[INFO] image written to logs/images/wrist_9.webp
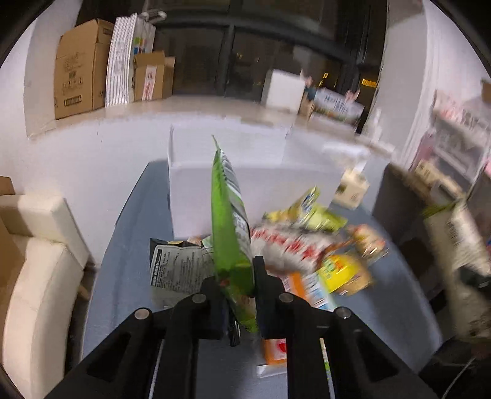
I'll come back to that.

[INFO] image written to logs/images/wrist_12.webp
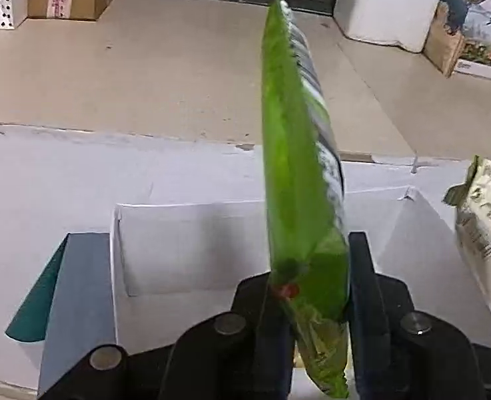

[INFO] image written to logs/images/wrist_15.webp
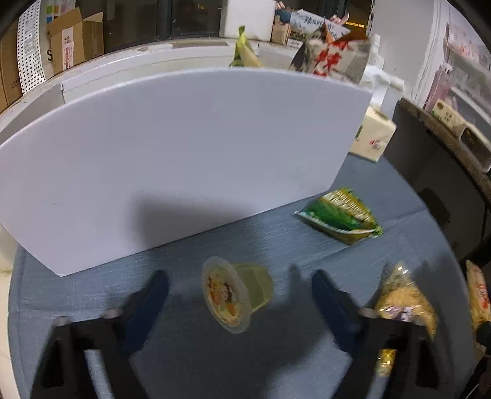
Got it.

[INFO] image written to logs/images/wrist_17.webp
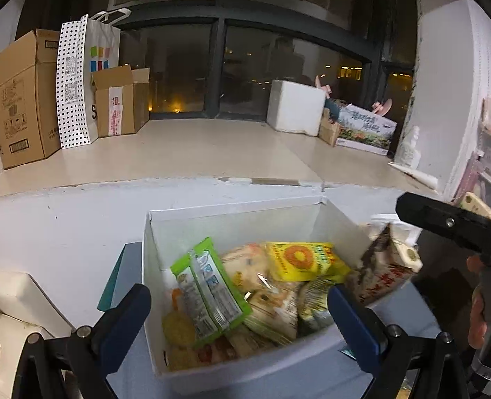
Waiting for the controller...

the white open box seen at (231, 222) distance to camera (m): 0.308
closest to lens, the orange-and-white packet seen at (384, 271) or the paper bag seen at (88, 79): orange-and-white packet
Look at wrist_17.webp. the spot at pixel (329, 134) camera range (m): 0.658
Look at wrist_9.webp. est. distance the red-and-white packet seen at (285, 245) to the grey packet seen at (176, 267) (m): 0.102
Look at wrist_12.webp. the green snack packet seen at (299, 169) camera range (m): 0.083
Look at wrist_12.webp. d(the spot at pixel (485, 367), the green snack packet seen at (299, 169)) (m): 0.056
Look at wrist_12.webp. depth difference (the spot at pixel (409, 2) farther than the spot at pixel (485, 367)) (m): 0.575
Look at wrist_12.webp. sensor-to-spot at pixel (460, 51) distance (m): 0.605
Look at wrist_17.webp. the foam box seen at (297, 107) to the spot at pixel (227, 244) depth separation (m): 0.338
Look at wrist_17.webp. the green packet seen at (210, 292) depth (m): 0.227
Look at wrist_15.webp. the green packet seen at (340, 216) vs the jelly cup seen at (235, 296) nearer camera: jelly cup
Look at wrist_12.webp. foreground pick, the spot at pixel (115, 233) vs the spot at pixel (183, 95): spot at pixel (115, 233)
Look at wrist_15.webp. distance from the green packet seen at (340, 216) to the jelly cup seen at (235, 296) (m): 0.105
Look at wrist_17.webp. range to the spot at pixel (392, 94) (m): 0.742
